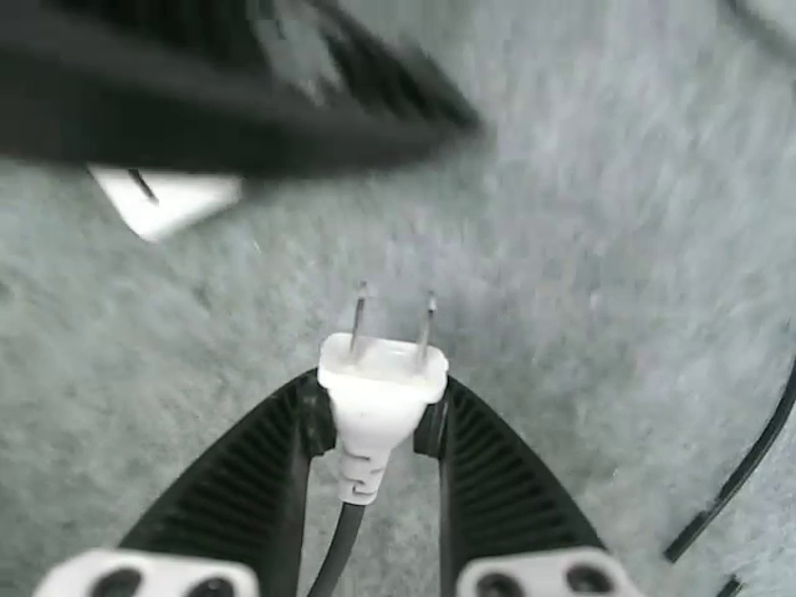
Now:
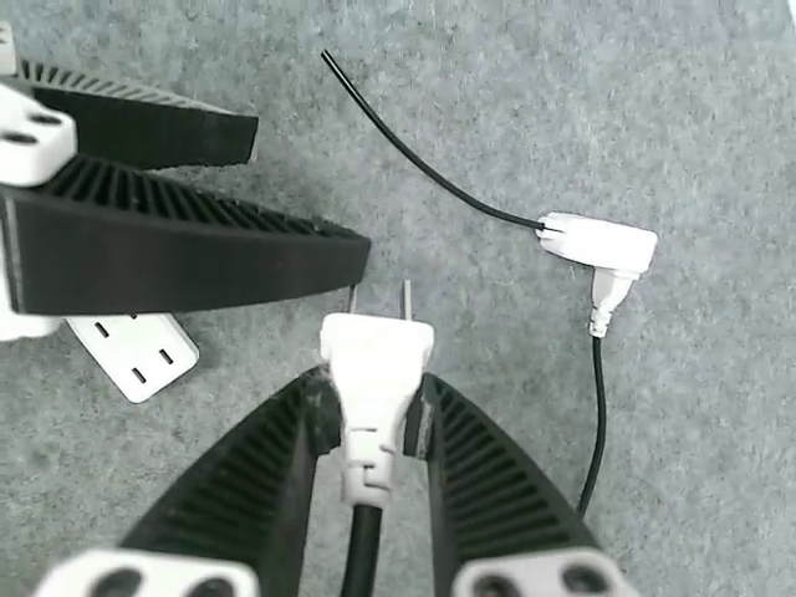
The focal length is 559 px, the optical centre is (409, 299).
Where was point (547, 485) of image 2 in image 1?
on the gripper
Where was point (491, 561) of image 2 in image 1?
on the gripper
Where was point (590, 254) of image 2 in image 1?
out of view
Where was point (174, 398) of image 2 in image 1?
[205, 240]
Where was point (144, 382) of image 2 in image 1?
[158, 204]
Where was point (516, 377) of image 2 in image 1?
[696, 313]
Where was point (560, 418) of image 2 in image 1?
[734, 382]
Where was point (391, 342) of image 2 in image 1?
moved
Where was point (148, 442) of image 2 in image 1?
[160, 295]
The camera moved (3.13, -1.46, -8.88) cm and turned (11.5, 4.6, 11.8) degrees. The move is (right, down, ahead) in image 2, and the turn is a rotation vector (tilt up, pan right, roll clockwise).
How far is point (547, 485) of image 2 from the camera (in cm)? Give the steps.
Same point in image 1: it moves with the camera, so can't triangulate
Estimated depth ~ 9.2 cm
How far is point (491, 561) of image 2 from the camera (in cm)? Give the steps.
Same point in image 1: it moves with the camera, so can't triangulate
Estimated depth ~ 7.7 cm
